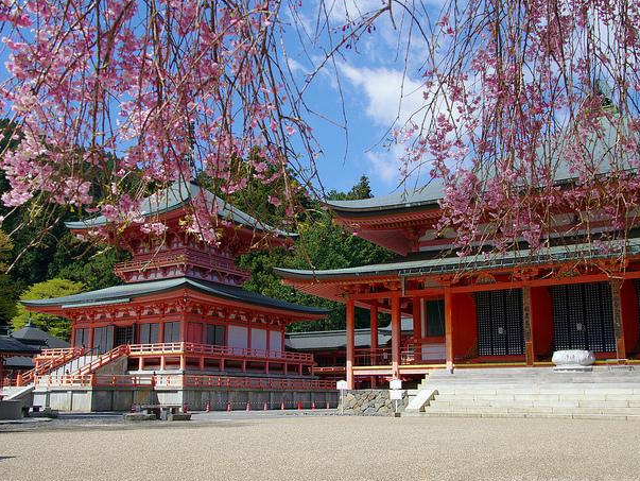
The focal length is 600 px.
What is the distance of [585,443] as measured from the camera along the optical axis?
678cm

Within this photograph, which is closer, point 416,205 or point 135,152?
point 135,152

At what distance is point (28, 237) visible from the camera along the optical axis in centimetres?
4158

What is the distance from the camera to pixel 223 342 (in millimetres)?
24519

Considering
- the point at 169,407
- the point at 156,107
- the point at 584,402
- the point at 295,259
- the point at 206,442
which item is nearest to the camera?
the point at 156,107

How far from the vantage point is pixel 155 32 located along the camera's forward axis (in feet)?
8.26

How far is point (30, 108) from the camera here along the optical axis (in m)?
2.70

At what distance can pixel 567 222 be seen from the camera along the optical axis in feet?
48.0

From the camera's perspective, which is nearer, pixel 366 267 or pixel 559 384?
pixel 559 384

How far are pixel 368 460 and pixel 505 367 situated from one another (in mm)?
9628

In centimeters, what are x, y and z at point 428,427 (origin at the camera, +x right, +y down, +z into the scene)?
(177, 305, 972)

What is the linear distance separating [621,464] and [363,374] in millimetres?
11696

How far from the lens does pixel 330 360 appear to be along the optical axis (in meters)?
34.3

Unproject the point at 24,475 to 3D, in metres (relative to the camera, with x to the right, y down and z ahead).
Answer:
(-2.50, 1.99, 5.05)

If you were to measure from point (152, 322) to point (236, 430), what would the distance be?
15180 mm

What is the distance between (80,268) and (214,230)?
42882 millimetres

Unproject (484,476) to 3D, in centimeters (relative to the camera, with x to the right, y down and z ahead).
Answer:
(127, 182, 461)

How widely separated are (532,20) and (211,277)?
23.2 metres

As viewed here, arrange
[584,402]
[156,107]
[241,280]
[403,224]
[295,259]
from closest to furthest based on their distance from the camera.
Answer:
[156,107] < [584,402] < [403,224] < [241,280] < [295,259]

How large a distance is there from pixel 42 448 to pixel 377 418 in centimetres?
762

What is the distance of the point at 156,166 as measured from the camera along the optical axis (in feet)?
10.7

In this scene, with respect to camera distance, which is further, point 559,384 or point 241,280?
point 241,280

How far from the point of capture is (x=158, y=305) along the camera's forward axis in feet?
76.6
